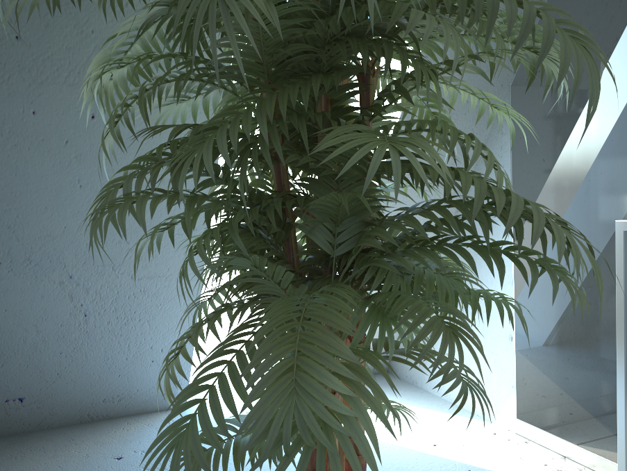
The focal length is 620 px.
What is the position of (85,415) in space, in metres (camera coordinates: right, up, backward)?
(-1.01, -0.80, -2.73)

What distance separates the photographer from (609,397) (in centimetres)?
201

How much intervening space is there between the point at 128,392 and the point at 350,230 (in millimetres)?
2045

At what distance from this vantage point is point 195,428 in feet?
2.97

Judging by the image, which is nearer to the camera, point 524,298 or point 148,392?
point 524,298

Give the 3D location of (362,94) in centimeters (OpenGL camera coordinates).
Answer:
(9, 25, -110)

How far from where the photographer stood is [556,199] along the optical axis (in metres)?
2.17

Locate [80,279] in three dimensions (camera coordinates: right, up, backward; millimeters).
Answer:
(-848, -160, -2244)

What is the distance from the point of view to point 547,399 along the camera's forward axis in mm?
2270

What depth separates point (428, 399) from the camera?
2.89 m

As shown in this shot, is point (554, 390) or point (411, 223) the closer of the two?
point (411, 223)

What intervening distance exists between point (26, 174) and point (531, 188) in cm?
174

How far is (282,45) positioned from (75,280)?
59.8 inches

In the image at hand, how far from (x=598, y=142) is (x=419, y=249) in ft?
4.42

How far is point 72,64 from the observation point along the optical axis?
5.74 ft

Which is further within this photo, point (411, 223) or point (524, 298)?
point (524, 298)

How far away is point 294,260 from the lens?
3.71 ft

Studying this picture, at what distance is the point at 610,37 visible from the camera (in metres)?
1.93

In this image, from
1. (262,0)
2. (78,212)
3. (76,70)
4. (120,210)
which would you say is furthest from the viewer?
(78,212)

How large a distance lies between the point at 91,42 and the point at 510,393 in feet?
6.47

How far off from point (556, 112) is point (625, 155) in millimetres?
333

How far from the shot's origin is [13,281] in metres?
2.15

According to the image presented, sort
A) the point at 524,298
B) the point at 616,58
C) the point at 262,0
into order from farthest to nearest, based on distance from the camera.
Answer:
1. the point at 524,298
2. the point at 616,58
3. the point at 262,0
